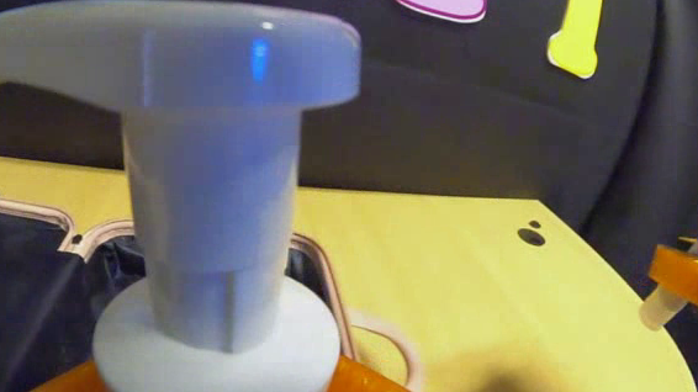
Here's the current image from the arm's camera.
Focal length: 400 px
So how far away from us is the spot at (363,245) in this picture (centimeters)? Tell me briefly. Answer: The distance from the camera to the spot at (363,245) is 51.9 cm.
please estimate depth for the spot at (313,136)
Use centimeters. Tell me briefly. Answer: The z-distance from the camera to the spot at (313,136) is 53.6 cm.
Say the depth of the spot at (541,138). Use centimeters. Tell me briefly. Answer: The camera sees the spot at (541,138) at a depth of 65.8 cm.
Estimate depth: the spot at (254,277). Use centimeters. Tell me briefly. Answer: In camera coordinates, the spot at (254,277) has a depth of 6.4 cm.
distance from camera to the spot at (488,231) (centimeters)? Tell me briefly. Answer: The range from the camera to the spot at (488,231) is 62.9 cm.
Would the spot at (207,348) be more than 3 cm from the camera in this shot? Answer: Yes.
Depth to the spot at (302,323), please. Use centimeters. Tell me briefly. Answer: The estimated depth of the spot at (302,323) from the camera is 8.4 cm.
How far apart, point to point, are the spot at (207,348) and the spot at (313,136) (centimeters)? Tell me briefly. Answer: The distance of the spot at (207,348) from the spot at (313,136) is about 48.4 cm.
